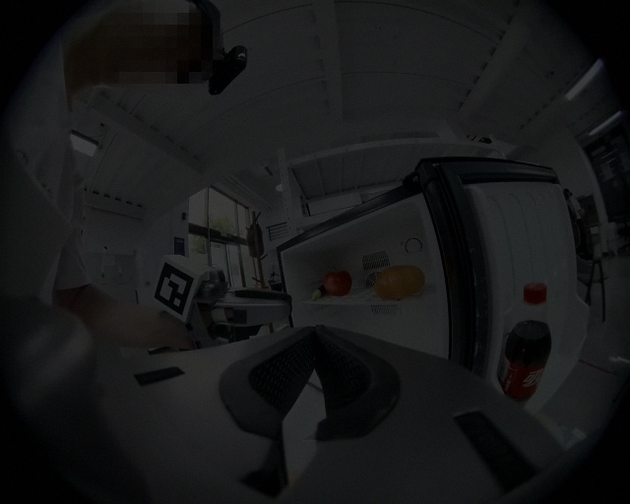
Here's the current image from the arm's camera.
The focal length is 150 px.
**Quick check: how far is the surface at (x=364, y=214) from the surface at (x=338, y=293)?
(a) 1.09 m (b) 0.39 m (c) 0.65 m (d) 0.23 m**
d

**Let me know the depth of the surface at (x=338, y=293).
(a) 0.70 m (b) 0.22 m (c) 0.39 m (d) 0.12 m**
c

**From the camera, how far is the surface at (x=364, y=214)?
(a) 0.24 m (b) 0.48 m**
a

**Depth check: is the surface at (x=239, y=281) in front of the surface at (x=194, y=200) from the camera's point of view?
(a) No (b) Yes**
a

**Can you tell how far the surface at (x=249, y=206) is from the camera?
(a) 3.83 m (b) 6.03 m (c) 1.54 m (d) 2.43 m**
b

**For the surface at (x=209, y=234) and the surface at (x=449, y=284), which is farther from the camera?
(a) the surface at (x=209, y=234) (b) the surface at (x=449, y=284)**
a

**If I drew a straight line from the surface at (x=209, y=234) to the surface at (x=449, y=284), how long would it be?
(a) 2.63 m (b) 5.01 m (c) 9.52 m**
b

